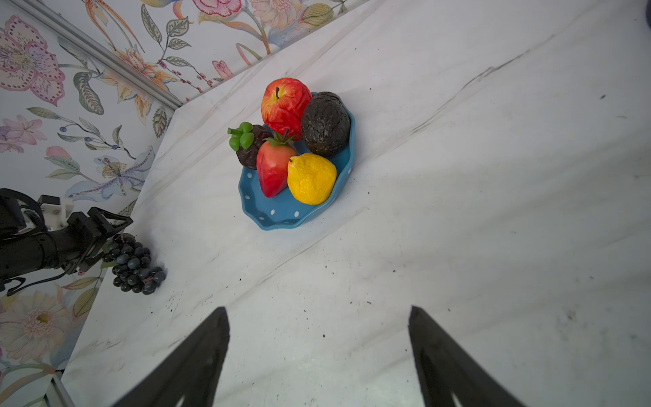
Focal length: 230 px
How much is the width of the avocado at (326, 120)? Roughly 5.7 centimetres.
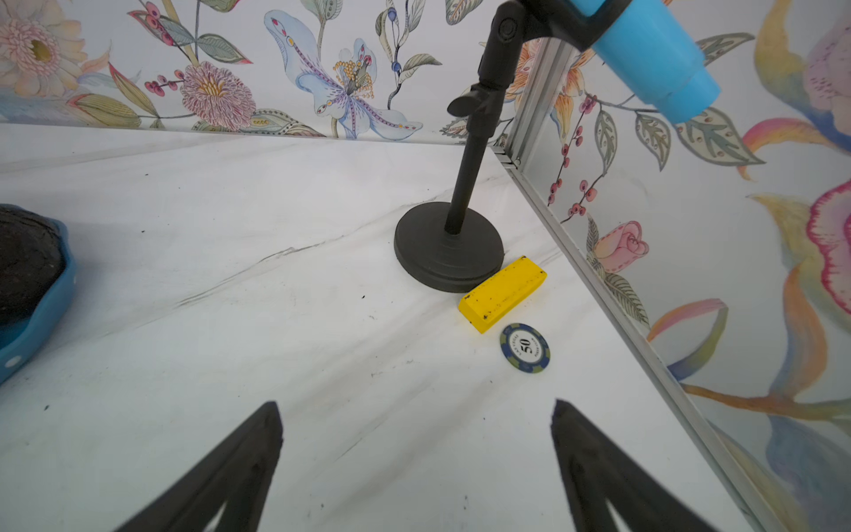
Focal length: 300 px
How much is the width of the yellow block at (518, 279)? Roughly 3.1 centimetres.
